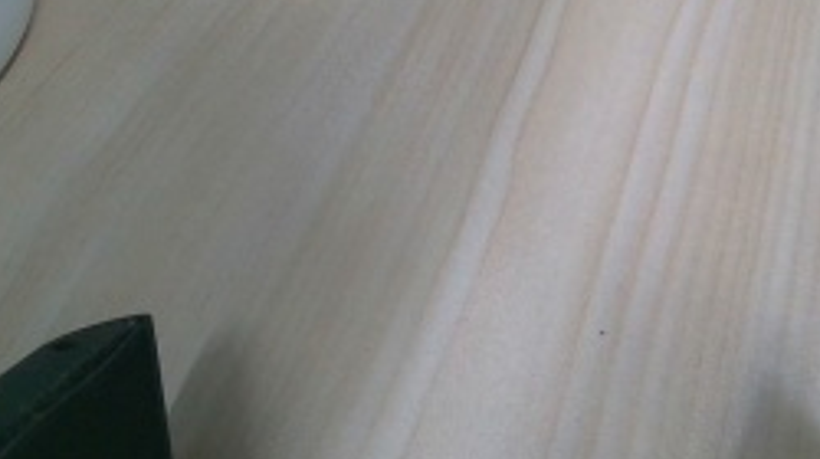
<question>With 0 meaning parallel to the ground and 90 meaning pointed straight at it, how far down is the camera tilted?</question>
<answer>58°.</answer>
